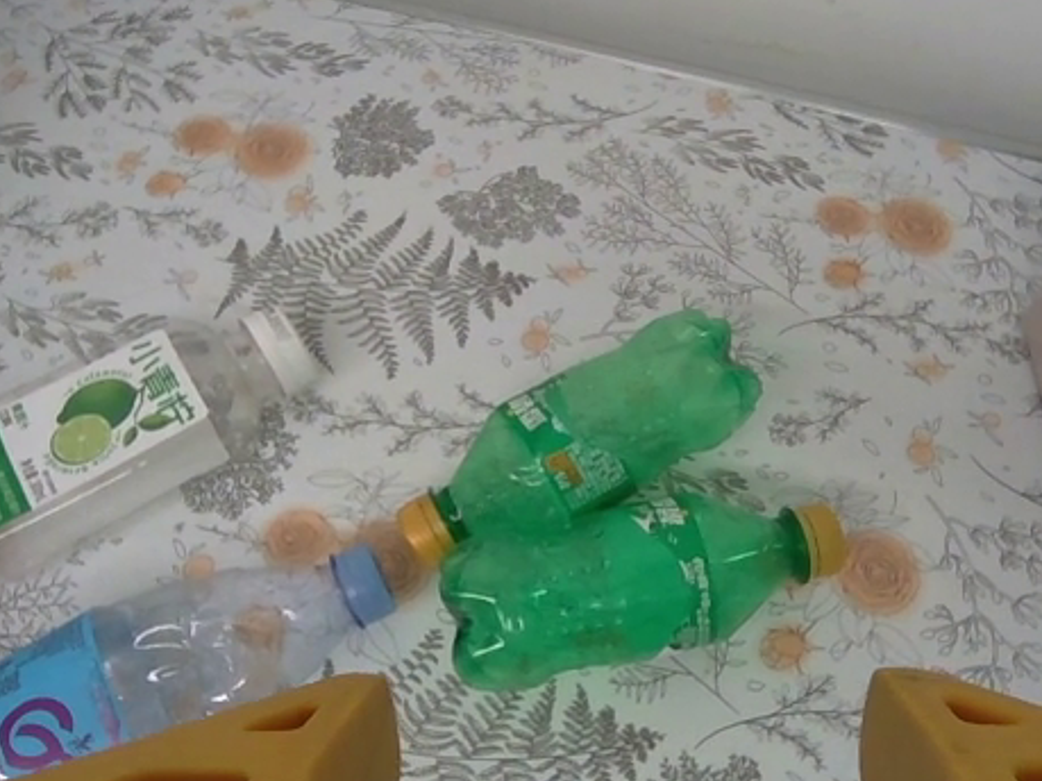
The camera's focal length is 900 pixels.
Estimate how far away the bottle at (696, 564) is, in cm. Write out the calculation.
Real size ≈ 15.5 cm
Edge pixels: (456, 623), (840, 530)
Apparent size = √((840 − 456)² + (623 − 530)²) = 395 px
Distance = focal length × real size / apparent size = 900 × 15.5 / 395 = 35.3 cm
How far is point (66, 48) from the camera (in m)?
0.53
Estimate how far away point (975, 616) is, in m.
0.39
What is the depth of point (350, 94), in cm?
51.9
